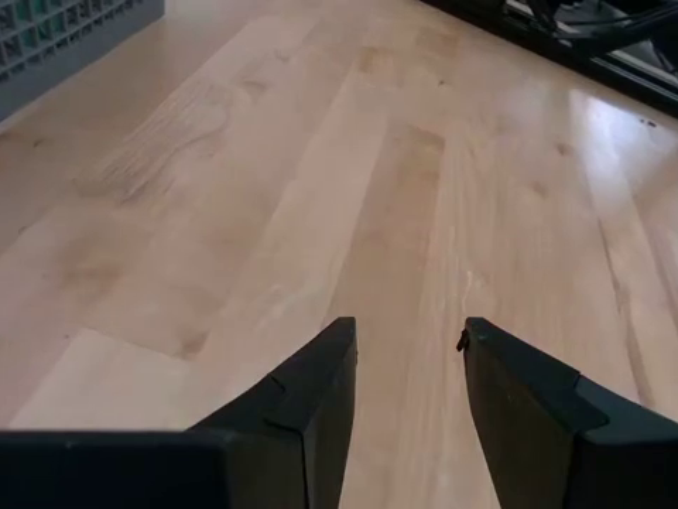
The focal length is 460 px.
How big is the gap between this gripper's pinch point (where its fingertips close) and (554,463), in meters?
0.048

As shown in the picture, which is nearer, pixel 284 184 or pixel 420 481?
pixel 420 481

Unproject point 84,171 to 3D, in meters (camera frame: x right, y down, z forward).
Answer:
(-0.135, -0.044, 0.253)

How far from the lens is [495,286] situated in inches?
11.06

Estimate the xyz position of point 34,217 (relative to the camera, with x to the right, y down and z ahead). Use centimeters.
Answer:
(-14.4, -1.8, 22.8)

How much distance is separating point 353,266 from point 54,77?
210 mm

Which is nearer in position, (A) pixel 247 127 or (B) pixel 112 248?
(B) pixel 112 248

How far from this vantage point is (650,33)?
527 millimetres

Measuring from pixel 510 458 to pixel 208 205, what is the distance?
219 mm

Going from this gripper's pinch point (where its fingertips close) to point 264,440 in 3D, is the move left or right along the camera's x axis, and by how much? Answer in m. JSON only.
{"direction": "left", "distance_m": 0.025}

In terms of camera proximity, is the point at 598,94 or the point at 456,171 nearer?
the point at 456,171

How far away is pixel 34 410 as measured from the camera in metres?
0.176

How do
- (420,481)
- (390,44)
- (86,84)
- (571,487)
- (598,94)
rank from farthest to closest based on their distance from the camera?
(598,94), (390,44), (86,84), (420,481), (571,487)

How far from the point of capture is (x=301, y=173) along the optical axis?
29.9cm

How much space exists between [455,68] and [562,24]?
0.714 ft

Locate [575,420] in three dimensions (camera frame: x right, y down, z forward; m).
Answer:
(0.032, 0.022, 0.059)

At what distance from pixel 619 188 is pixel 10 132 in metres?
0.458

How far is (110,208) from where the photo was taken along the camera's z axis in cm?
24.2

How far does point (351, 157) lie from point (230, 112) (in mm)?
87

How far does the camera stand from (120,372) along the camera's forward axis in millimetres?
192

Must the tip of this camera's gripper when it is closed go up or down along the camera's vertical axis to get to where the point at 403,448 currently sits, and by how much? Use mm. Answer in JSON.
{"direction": "down", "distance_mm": 66}

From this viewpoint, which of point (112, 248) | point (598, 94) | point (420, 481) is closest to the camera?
point (420, 481)

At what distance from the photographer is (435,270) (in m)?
0.275

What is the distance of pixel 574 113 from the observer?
1.568ft

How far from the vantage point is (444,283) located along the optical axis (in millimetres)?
271

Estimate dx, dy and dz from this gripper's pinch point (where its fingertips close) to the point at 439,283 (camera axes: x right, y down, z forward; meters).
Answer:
(0.042, -0.003, 0.162)

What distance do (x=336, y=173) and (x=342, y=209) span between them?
0.113 feet
